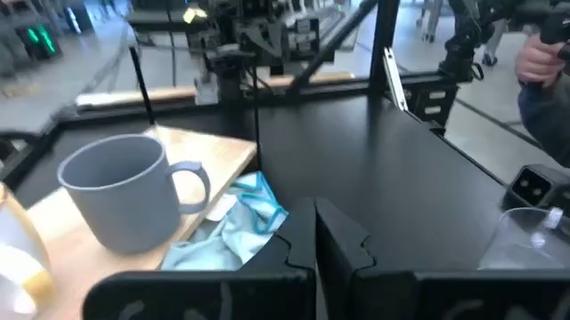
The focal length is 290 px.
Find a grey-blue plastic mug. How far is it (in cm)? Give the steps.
Location: (116, 173)
Endpoints: (107, 138), (171, 235)
Size in the image = sqrt((171 - 107)^2 + (235 - 138)^2) = 116 px
Real size: about 11.6 cm
Depth = focal length * real size / size in the image = 290 * 11.6 / 116 = 29.0 cm
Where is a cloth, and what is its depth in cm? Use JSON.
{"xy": [226, 241], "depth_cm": 31.5}
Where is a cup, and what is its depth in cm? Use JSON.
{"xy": [529, 245], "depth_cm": 26.5}
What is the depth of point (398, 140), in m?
0.536
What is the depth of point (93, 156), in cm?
27.5
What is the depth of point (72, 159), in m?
0.260
